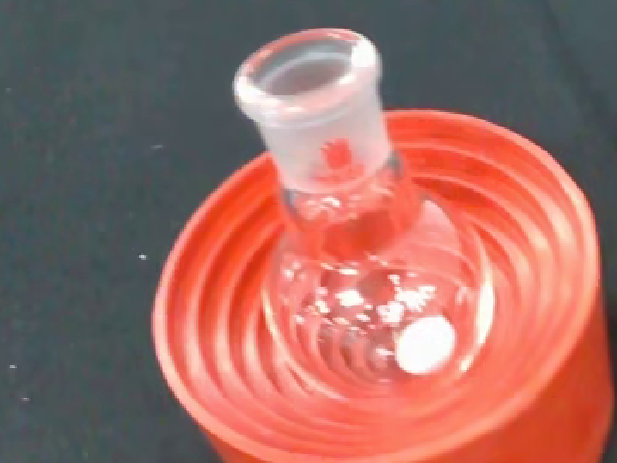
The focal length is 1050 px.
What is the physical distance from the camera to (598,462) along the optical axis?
9.02 inches

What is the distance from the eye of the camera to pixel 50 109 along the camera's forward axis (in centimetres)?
37.3

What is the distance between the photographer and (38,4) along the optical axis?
0.419m

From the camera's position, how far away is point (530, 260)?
220 mm

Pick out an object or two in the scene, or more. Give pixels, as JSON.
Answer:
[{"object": "small clear round-bottom flask", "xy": [354, 243]}, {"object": "red ribbed ring stand", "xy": [385, 432]}]

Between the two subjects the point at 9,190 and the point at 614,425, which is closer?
the point at 614,425

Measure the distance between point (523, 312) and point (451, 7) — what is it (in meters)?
0.166

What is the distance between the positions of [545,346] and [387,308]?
1.27 inches

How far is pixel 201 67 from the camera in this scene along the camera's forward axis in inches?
14.40

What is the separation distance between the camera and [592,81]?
0.310 m

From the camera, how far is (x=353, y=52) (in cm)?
19.4

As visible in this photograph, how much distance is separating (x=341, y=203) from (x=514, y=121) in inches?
4.78

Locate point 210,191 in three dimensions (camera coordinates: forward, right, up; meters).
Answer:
(0.324, -0.030, 0.012)

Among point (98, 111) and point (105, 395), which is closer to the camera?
point (105, 395)

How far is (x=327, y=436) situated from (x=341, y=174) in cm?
5.1

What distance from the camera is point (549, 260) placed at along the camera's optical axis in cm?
21.6

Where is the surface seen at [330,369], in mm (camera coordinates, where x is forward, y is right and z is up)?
(216, 5, -28)

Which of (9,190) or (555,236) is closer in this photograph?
(555,236)
